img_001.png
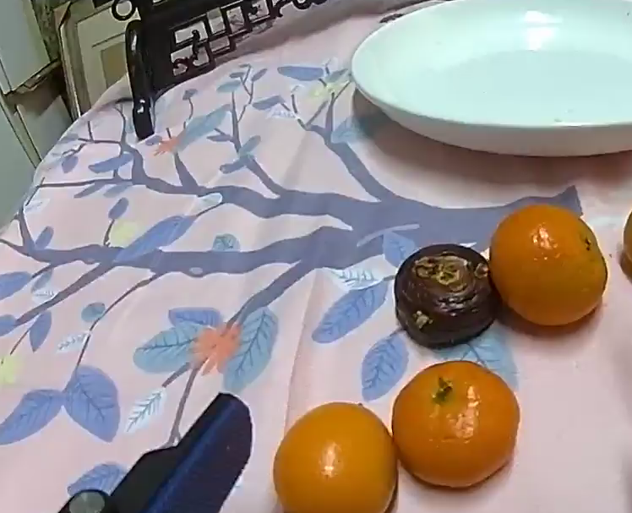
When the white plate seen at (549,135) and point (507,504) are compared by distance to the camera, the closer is point (507,504).
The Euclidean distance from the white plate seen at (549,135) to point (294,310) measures 0.134 meters.
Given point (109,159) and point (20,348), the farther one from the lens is point (109,159).
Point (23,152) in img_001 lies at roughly 1.223 meters from the camera.
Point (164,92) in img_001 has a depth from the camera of 0.490 meters.
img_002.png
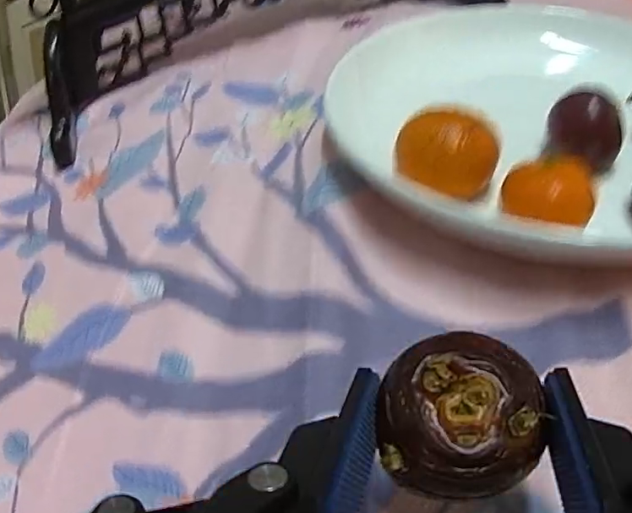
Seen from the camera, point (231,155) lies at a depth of 0.294 meters.
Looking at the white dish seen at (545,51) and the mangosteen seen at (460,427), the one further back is the white dish.
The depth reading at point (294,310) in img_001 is 0.217 meters.
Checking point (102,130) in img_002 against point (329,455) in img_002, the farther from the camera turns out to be point (102,130) in img_002.
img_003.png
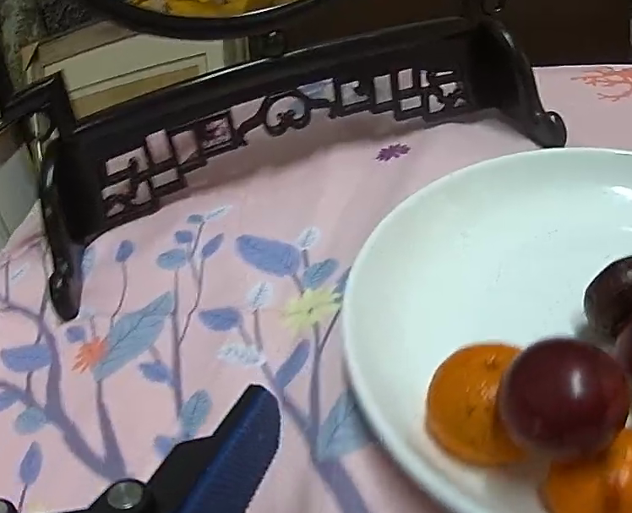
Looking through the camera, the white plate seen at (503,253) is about 0.261 meters away.
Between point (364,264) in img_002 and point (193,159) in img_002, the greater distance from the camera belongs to point (193,159) in img_002.
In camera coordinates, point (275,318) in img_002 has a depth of 0.205 meters.
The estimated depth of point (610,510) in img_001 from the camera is 0.119 meters.
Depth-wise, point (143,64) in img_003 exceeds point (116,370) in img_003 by 0.840 meters.
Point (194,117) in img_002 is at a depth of 0.336 meters.
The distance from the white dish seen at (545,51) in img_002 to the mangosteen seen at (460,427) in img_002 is 0.306 meters.
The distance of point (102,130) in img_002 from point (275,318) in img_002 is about 0.247 meters.
